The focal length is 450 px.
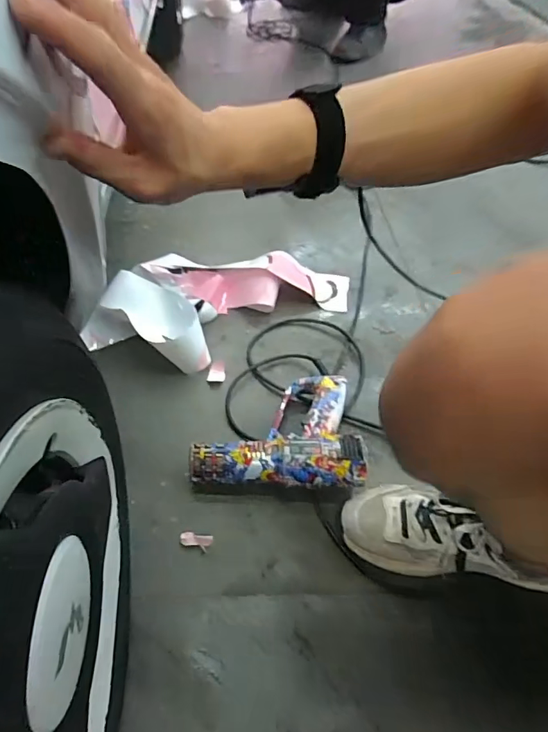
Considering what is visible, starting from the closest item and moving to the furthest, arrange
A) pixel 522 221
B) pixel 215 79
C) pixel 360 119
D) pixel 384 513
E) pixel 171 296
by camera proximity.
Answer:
pixel 360 119 → pixel 384 513 → pixel 171 296 → pixel 522 221 → pixel 215 79

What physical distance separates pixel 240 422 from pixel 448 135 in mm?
518

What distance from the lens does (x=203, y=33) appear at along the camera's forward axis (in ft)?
5.022

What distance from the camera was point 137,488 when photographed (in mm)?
586

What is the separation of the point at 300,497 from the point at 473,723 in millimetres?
286

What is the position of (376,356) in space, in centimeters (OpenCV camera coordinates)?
(16.5, -0.9, 82.8)

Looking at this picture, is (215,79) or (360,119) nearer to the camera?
(360,119)

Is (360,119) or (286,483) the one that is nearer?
(360,119)

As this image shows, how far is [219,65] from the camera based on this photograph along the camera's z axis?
1.467 m

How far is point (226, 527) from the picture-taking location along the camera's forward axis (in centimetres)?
57.7

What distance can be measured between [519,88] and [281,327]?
1.632ft

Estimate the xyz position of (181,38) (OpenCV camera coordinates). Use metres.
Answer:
(-0.294, -0.969, 1.417)

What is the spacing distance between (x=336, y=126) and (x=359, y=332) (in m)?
0.499

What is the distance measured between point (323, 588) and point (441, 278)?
25.57 inches

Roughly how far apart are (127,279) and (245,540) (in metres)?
0.493

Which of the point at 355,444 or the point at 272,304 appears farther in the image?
the point at 272,304

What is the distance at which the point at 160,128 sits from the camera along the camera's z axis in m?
0.271

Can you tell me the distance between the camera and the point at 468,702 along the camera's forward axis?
19.36 inches

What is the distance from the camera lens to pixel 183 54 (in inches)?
55.05

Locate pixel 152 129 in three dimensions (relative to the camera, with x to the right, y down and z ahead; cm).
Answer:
(-7.3, -13.5, 26.6)

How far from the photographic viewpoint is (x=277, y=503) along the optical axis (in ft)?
1.988

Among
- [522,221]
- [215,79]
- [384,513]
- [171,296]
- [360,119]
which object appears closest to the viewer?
[360,119]

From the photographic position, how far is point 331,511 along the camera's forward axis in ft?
1.990
